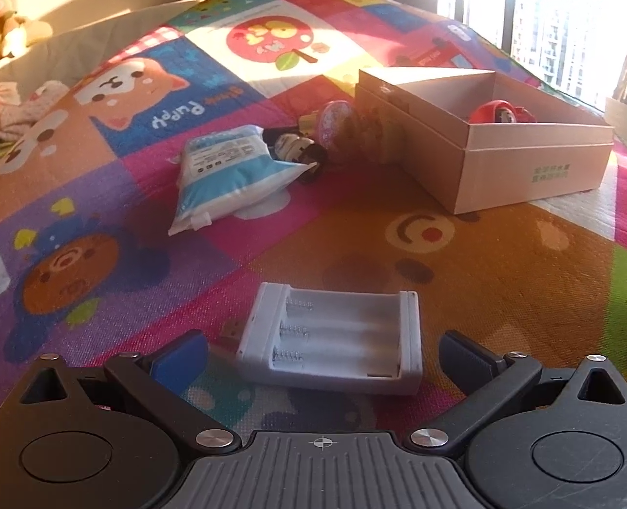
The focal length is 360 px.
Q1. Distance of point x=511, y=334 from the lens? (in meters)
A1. 0.163

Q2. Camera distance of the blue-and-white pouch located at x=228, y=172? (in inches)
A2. 8.9

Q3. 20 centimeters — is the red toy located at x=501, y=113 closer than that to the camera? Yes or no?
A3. No.

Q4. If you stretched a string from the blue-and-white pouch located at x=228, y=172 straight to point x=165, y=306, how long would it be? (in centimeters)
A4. 9.4

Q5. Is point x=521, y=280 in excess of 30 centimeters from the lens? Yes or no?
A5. No.

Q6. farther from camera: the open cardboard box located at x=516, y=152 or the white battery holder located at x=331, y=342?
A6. open cardboard box

